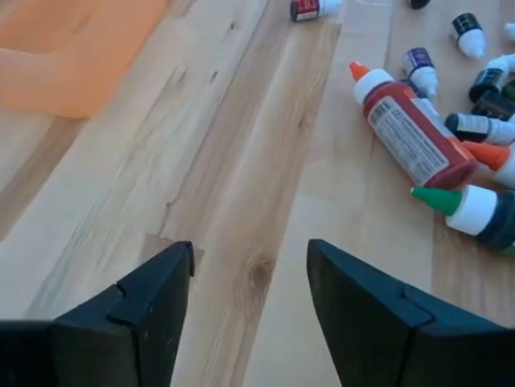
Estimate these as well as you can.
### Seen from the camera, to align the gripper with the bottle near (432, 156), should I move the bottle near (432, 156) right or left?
left

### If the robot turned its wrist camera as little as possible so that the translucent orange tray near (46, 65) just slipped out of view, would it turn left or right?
right

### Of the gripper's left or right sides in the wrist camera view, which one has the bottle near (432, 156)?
right

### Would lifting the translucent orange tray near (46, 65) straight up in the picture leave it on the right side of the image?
no

